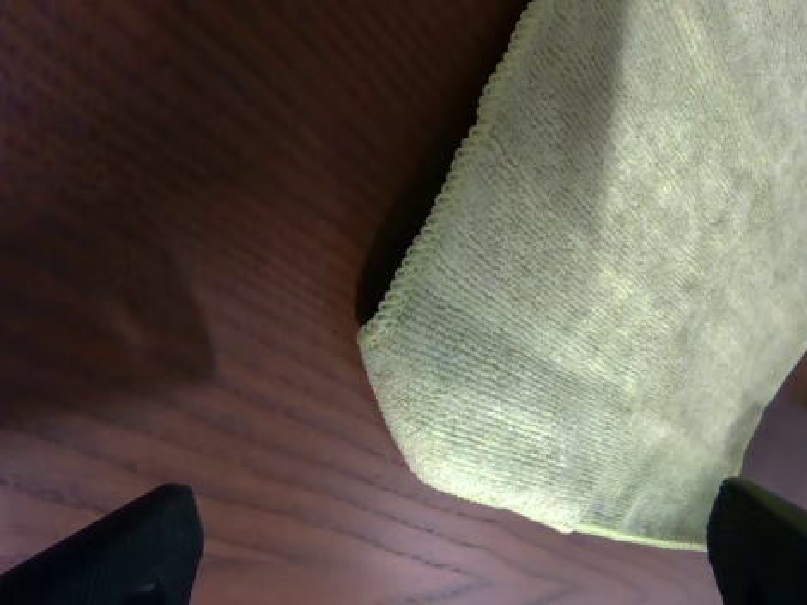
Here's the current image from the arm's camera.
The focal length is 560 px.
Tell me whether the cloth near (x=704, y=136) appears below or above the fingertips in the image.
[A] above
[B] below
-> [A]
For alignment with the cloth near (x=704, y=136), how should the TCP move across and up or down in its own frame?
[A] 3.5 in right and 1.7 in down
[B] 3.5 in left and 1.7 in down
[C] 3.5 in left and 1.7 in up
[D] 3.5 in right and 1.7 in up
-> [D]
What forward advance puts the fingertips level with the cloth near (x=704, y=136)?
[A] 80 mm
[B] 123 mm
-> [B]
